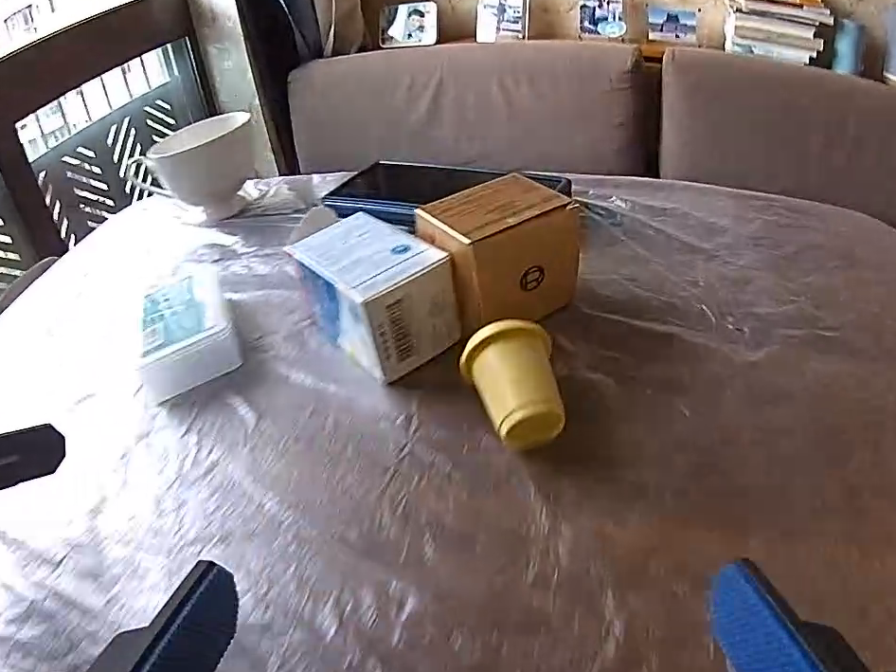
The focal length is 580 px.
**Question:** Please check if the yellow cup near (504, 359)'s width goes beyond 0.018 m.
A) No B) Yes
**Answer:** B

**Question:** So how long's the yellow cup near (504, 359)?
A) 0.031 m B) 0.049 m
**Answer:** B

